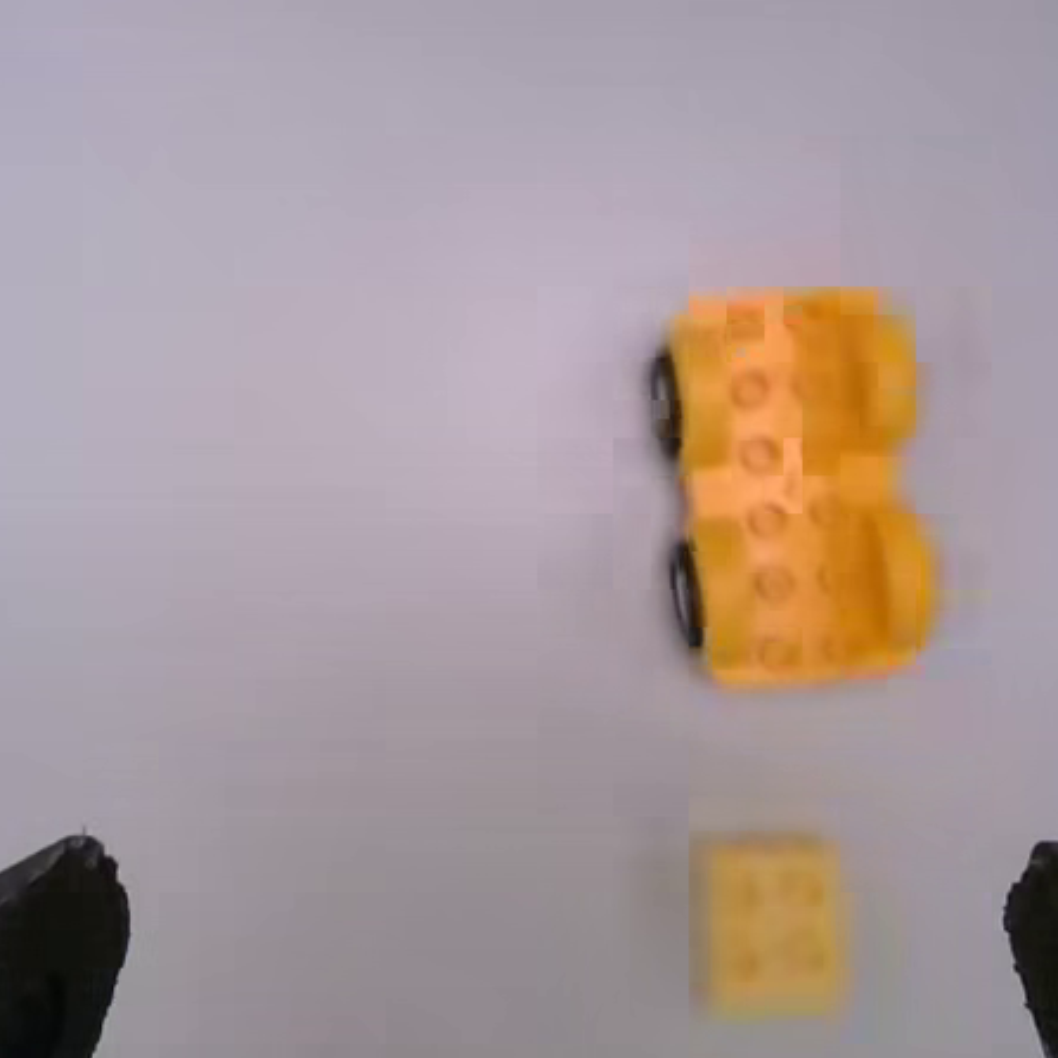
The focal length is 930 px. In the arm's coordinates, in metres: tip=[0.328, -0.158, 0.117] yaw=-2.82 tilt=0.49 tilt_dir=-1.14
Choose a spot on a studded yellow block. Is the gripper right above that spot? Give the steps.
Studded yellow block: at (772, 929)
Where the gripper would land: (594, 710)
Gap right in the image ~ 0.044 m
Gap up in the image ~ -0.052 m
Image right, in the arm's axes = (cos(yaw), sin(yaw)) = (cos(-2.82), sin(-2.82)) = (-0.949, -0.316)
Image up, in the arm's axes = (-sin(yaw), cos(yaw)) = (0.316, -0.949)
Move = gap right * image right + gap up * image up = 0.044 * (-0.949, -0.316) + (-0.052) * (0.316, -0.949) = (-0.058, 0.035) m
Goal = tip + move = (0.328, -0.158) + (-0.058, 0.035) = (0.270, -0.123) m
Length of the move = sqrt((-0.058)**2 + 0.035**2) = 0.068 m
Lined up (within 0.02 m)? 0.068 >= 0.02, so no
